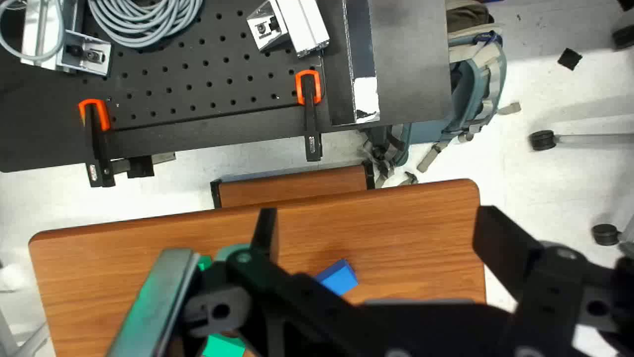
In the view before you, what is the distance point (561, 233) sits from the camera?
1.211 metres

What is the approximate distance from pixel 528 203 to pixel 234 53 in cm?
112.8

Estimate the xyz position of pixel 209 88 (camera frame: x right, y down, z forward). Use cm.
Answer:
(-13.2, -11.2, 44.0)

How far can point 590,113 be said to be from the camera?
3.759 feet

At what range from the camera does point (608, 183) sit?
1180 millimetres

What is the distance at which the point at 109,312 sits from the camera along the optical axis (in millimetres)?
493

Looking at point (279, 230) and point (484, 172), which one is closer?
point (279, 230)

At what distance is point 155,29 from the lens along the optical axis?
43.1cm

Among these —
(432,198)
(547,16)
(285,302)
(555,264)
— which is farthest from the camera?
(547,16)

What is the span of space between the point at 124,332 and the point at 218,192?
1092mm

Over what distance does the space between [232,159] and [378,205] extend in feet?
2.670

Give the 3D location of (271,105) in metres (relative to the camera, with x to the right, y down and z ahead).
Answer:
(-0.056, -0.090, 0.441)

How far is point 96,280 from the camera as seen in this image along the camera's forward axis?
19.15 inches

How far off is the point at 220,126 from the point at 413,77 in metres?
0.244

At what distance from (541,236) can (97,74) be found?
1313 millimetres

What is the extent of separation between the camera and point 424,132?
1.011m

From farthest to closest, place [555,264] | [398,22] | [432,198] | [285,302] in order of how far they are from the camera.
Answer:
[432,198]
[398,22]
[555,264]
[285,302]

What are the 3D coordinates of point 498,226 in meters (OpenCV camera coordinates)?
(0.070, 0.018, 0.141)

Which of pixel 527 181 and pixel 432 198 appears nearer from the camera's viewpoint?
pixel 432 198

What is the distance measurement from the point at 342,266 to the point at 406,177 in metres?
0.793

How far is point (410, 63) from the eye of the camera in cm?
43.2

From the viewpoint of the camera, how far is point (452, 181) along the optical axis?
0.454 m

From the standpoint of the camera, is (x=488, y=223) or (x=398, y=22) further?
(x=398, y=22)
